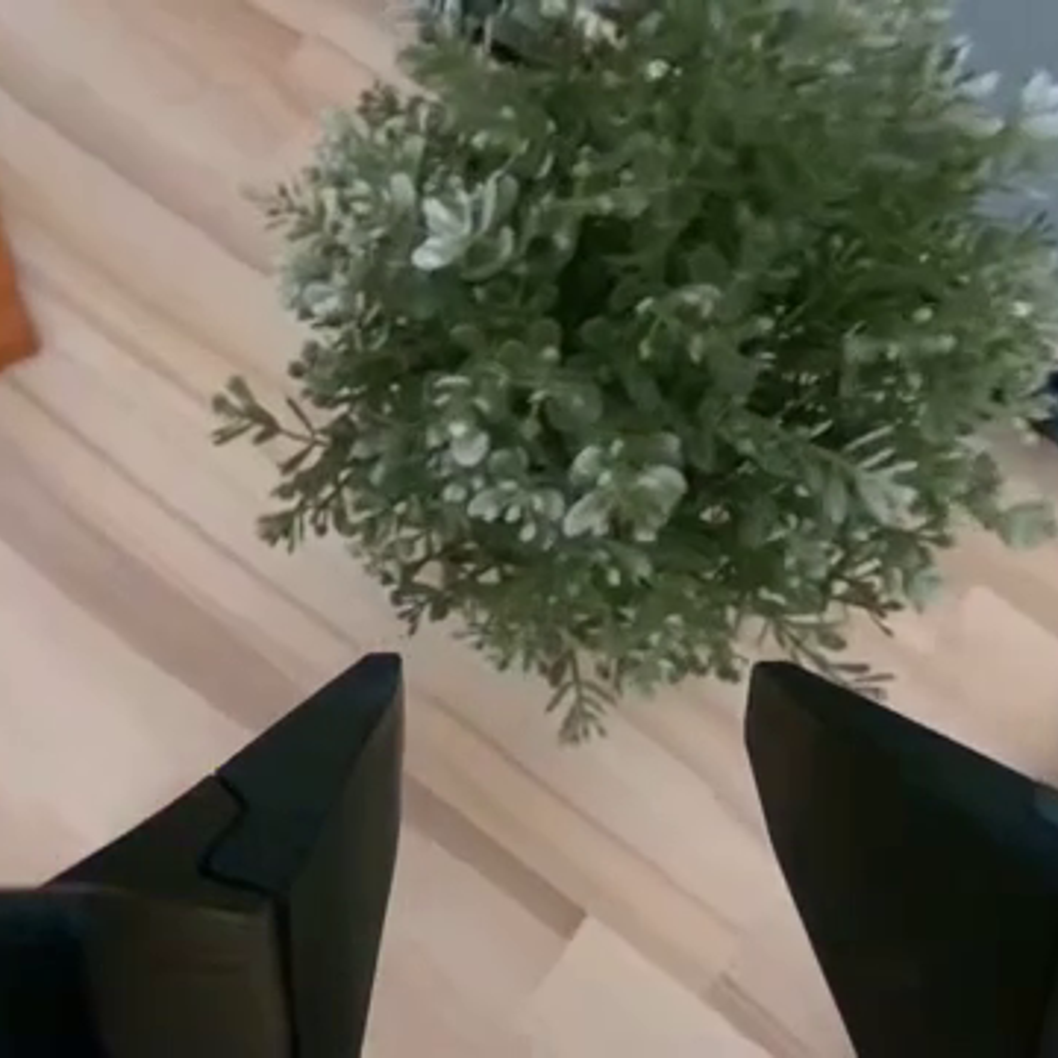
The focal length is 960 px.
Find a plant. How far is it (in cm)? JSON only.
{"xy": [730, 207], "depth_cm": 17.0}
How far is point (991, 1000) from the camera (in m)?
0.067
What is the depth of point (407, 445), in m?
0.201
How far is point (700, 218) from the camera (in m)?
0.173
